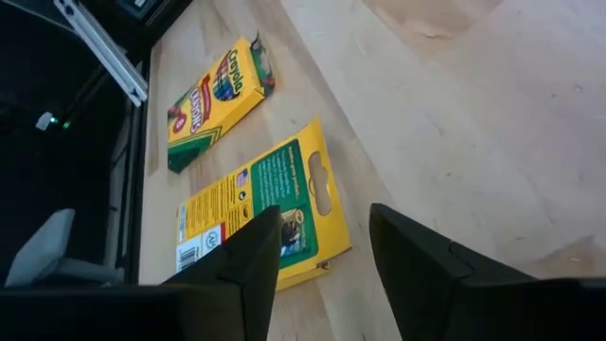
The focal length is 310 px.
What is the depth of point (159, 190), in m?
0.252
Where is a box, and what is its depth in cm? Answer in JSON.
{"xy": [234, 85], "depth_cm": 21.9}
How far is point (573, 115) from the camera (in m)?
0.099
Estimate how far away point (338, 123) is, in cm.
16.1
